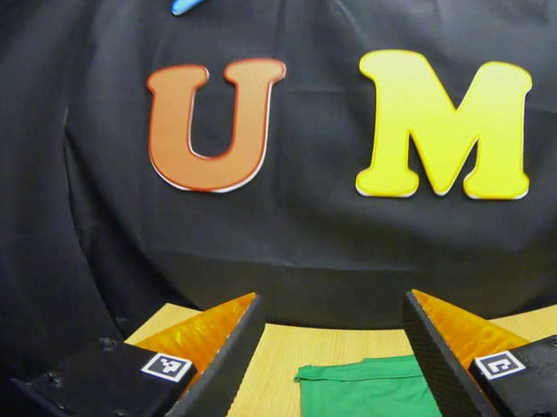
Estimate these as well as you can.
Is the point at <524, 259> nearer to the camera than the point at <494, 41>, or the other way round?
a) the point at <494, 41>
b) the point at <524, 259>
a
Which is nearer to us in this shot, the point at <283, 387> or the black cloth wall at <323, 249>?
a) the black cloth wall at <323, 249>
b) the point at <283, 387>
b
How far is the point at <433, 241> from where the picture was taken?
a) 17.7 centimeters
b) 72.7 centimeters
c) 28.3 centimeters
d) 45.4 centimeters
d
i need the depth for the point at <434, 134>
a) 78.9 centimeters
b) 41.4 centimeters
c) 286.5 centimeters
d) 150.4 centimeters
b
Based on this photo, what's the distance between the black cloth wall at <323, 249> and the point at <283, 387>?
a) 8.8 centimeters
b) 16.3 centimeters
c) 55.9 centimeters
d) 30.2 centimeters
d
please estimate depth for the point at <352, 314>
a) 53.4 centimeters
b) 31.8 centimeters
a
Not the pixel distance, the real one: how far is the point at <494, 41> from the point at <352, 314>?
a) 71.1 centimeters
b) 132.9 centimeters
a
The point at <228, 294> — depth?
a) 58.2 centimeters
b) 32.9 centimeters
a
